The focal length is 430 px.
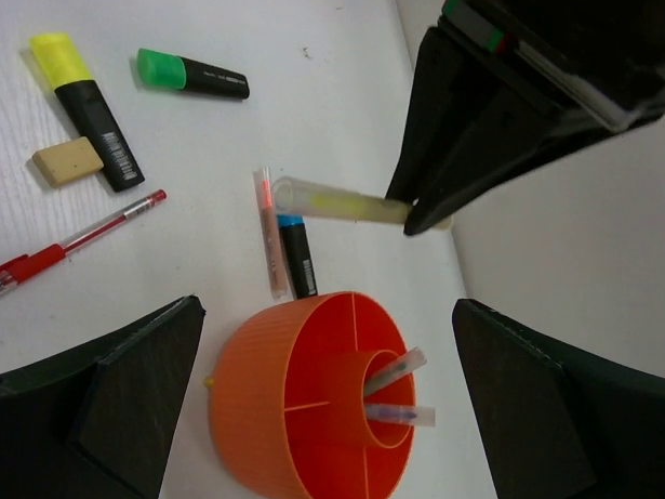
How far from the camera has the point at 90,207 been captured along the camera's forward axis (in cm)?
27.1

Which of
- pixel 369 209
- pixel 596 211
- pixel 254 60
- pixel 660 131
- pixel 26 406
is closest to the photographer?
pixel 26 406

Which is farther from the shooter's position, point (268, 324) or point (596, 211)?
point (596, 211)

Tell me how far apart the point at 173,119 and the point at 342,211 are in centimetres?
23.2

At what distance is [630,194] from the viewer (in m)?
0.550

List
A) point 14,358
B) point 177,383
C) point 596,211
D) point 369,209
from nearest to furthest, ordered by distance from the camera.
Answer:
point 177,383 < point 369,209 < point 14,358 < point 596,211

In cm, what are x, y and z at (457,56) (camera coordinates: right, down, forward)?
(4.4, -6.8, 15.1)

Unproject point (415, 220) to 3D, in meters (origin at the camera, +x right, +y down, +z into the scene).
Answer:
(0.036, -0.013, 0.187)

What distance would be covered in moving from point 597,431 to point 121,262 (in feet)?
0.918

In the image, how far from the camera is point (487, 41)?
5.53 inches

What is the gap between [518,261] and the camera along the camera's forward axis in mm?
646

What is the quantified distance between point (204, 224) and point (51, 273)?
116mm

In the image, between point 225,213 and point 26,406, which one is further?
point 225,213

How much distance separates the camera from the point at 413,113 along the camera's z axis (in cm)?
17.3

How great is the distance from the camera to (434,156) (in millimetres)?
180

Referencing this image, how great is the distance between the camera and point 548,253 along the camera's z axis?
618 millimetres

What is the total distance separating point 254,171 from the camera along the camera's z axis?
39.2 cm

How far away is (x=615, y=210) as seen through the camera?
562mm

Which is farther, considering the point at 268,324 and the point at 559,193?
the point at 559,193

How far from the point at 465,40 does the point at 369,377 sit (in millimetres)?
224

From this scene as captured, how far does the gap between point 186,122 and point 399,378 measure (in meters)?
0.257

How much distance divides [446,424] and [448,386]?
1.96 inches

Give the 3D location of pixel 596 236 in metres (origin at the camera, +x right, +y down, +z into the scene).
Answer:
(0.357, -0.018, 0.579)
